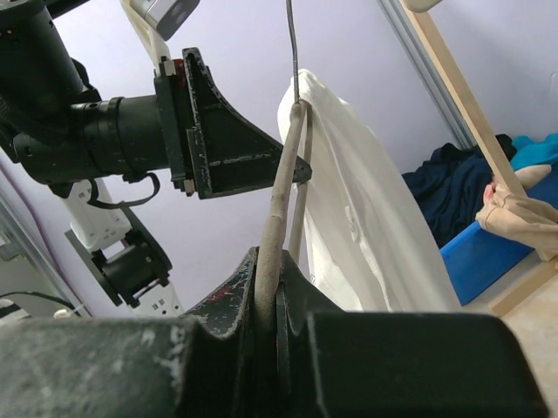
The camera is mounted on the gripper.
Question: From where this photo was taken, how far away is pixel (443, 48)?
(A) 49.8cm
(B) 12.6cm
(C) 6.4cm
(D) 25.1cm
Answer: A

Question: Of the two, pixel (85, 178) and pixel (231, 93), which is closest to the camera?
(A) pixel (85, 178)
(B) pixel (231, 93)
Answer: A

Question: distance from camera to pixel (24, 93)?
(A) 10.6cm
(B) 21.5cm
Answer: B

Question: Of the two, pixel (379, 91) and pixel (537, 304), which one is farther back?
(A) pixel (379, 91)
(B) pixel (537, 304)
Answer: A

Question: How far does the camera sit from pixel (394, 101)?
(A) 87.4cm
(B) 254.2cm
(C) 433.3cm
(D) 149.1cm
Answer: A

Question: dist pixel (443, 48) to pixel (537, 304)?
(A) 41.3cm
(B) 76.6cm
Answer: A

Question: From pixel (85, 178), how far is pixel (231, 93)?
(A) 60.4cm
(B) 43.1cm
Answer: A

